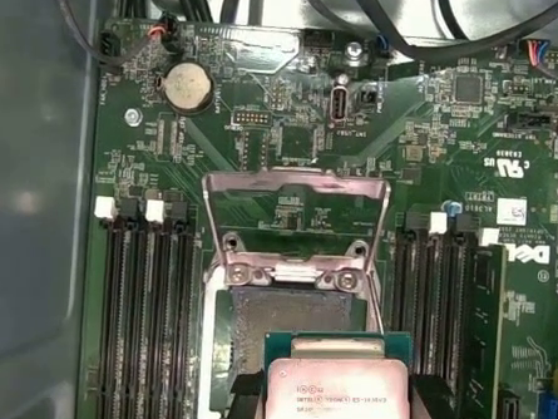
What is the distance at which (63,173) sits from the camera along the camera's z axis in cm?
20.7

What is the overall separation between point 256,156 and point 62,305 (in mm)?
103

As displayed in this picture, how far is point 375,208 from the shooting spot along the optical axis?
8.64 inches

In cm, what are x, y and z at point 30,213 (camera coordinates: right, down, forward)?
(-9.0, 0.2, 18.4)

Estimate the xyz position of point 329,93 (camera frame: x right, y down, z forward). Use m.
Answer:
(0.023, -0.052, 0.221)

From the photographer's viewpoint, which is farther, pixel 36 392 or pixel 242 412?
pixel 36 392

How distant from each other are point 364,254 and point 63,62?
0.15m

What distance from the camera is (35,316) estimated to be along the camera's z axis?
0.19 m

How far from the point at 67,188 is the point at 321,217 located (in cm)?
10.8

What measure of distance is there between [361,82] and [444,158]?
0.05m

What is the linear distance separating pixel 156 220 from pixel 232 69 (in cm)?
7.5

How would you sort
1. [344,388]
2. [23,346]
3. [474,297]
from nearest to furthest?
[344,388], [23,346], [474,297]

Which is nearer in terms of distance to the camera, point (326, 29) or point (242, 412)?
point (242, 412)

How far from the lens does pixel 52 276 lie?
203 mm

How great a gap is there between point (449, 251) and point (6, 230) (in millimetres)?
170

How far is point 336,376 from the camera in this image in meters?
0.15

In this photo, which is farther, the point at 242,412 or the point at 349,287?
the point at 349,287

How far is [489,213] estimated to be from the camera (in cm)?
21.7

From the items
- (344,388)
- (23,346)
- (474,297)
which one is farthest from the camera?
(474,297)

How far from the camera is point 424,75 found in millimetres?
219

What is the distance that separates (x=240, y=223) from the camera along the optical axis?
22.2cm

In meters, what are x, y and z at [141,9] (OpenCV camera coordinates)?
(-0.066, -0.096, 0.239)

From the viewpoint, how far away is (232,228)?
0.730ft
